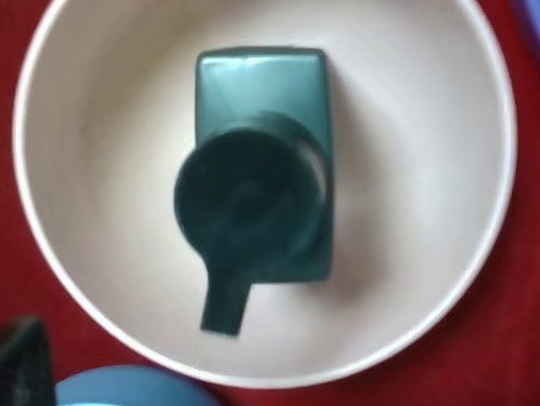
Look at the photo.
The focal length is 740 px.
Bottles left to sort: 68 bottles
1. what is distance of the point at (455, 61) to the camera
236 millimeters
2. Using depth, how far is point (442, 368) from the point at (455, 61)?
135 millimeters
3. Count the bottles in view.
One bottle
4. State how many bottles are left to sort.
There are 68 bottles left to sort.
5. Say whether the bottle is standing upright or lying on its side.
The bottle is standing upright.
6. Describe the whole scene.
A large off-white round bowl sits on a red surface, with a dark green bottle with a round top and a spout inside it. Part of a blue rounded object shows at the bottom left, and a bit of something purple-blue shows at the top right. A dark, blurry shape is at the lower left edge.
